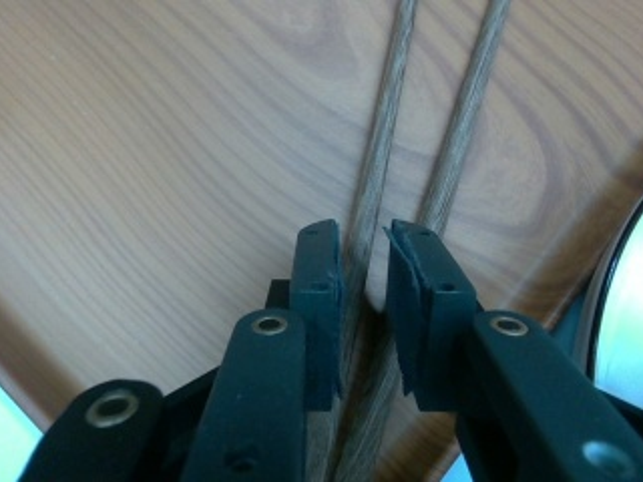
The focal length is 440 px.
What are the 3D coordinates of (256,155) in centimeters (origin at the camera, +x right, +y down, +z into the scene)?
(-1.9, -2.4, 12.5)

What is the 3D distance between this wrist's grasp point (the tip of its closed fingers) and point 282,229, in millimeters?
24

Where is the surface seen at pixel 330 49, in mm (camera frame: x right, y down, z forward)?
(3, -60, 136)

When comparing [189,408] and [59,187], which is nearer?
[189,408]

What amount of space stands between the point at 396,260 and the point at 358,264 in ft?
0.06

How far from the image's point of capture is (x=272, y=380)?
0.187 ft

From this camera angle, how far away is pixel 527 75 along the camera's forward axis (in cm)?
14.3

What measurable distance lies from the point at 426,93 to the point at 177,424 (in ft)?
0.38

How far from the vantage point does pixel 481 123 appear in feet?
0.45

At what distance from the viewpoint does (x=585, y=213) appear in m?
0.13

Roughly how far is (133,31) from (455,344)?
12.5cm

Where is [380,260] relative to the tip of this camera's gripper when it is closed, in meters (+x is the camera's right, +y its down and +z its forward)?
(0.005, -0.002, -0.006)

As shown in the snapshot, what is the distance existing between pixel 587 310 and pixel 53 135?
145 millimetres

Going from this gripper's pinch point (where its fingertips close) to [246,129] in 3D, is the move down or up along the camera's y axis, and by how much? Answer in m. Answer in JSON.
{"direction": "up", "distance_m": 0.039}

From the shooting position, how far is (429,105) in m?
0.14

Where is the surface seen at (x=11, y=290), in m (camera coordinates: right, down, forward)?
(-0.077, 0.012, 0.108)

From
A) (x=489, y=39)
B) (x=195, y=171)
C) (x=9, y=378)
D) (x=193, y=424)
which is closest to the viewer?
(x=193, y=424)

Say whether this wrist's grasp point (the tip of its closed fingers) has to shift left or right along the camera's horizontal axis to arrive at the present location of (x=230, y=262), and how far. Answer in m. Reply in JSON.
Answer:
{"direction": "left", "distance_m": 0.034}

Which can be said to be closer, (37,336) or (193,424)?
(193,424)

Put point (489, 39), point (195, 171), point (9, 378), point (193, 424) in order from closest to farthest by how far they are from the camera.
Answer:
point (193, 424) → point (9, 378) → point (195, 171) → point (489, 39)

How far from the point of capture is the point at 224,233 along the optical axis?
4.65 inches

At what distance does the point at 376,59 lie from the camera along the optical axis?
0.14 meters

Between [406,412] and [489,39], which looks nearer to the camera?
[406,412]

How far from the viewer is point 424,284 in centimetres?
7.4

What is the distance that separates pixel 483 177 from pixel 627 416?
0.09 metres

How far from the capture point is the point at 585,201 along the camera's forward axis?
135 millimetres

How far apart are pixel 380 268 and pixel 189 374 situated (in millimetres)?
54
